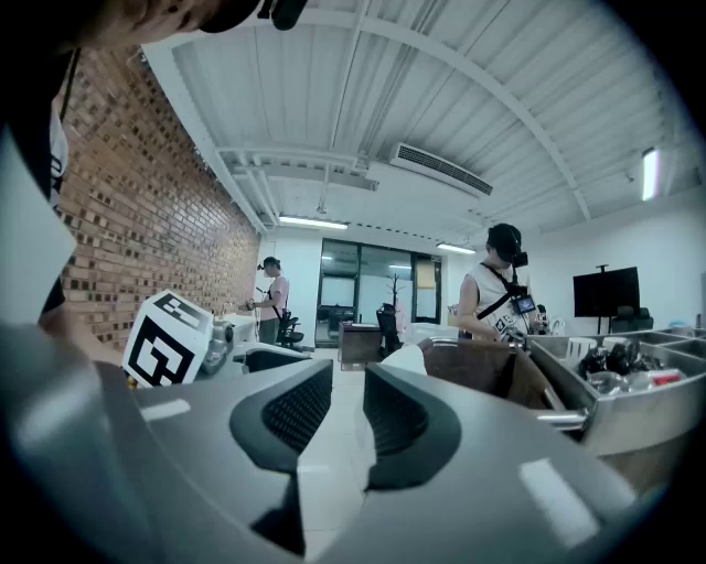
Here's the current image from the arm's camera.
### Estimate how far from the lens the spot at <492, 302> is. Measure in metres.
0.801

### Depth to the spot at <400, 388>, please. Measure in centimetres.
7.0

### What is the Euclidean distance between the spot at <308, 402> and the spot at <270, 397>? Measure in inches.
1.2

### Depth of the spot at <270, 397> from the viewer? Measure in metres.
0.057

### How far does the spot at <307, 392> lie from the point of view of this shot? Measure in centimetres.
7.7

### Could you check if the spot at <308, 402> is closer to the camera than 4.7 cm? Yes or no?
No

